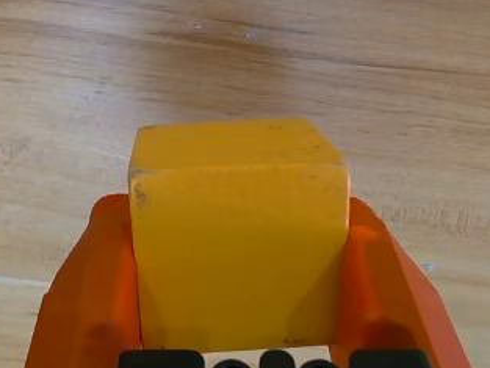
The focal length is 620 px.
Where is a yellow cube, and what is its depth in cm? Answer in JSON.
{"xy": [240, 204], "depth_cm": 11.3}
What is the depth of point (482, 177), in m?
0.214
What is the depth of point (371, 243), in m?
0.117
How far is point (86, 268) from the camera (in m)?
0.111
